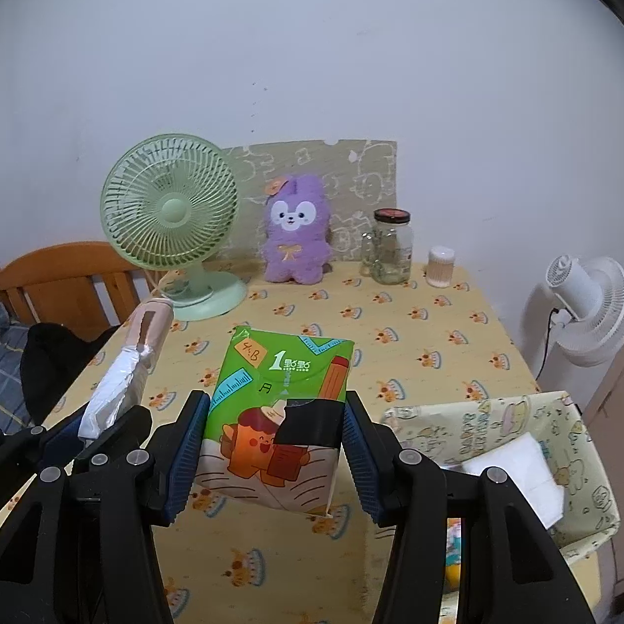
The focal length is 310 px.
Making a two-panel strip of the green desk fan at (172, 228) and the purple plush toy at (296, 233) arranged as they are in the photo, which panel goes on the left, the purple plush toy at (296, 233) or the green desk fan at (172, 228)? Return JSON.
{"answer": "the green desk fan"}
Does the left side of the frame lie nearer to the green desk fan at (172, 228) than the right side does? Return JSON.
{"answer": "yes"}
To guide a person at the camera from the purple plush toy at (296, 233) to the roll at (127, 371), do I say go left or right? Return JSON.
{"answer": "left"}
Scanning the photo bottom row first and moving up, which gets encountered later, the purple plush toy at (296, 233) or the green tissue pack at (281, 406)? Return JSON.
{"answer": "the purple plush toy"}
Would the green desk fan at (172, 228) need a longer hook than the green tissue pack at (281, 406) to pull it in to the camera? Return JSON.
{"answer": "yes"}
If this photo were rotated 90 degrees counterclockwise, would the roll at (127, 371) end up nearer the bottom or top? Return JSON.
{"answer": "bottom"}
